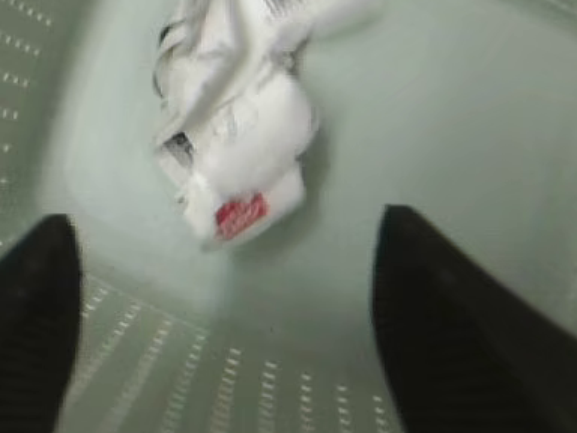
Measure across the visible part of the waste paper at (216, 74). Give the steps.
True size ≈ 4.7 cm
Opposite edges: (157, 51), (312, 111)
Size in the image = √((312 − 157)² + (111 − 51)²) = 166 px
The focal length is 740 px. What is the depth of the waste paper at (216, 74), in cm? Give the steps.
Depth = focal length × true size ÷ size in the image = 740 × 4.7 ÷ 166 = 21.0 cm
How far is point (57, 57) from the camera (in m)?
0.215
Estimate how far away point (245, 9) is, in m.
0.214
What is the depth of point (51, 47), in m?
0.212
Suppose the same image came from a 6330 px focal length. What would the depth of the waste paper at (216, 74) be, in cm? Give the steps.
Depth = focal length × true size ÷ size in the image = 6330 × 4.7 ÷ 166 = 179.2 cm
